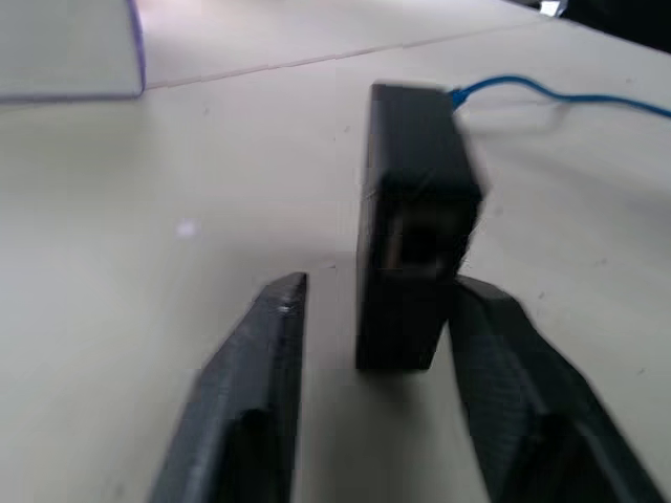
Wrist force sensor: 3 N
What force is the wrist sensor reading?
The wrist force sensor reads 3 N.

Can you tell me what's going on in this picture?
A dark two-fingered gripper is positioned around a black rectangular block on a pale surface, with a blue cable behind it.

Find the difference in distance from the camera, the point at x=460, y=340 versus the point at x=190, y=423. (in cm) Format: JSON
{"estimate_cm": 3.1}

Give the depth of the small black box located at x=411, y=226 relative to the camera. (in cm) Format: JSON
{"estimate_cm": 7.6}

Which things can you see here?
I can see a black block, two dark gripper fingers, a blue cable, a pale surface and part of a white object with a purple edge.

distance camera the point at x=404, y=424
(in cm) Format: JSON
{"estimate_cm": 9.2}

